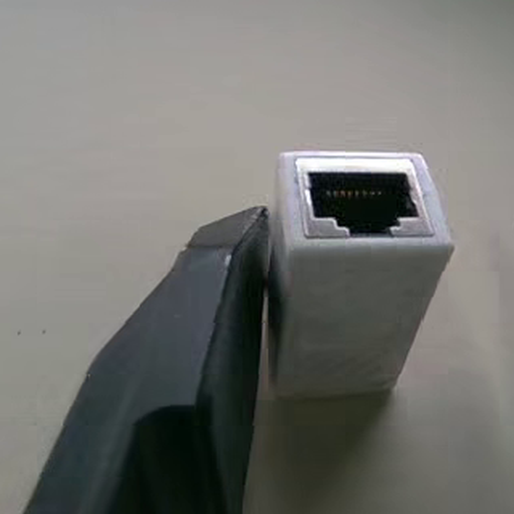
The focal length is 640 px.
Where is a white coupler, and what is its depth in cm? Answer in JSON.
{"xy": [358, 267], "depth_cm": 8.3}
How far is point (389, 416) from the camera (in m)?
0.094
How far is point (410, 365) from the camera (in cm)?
10.0
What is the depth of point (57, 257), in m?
0.103
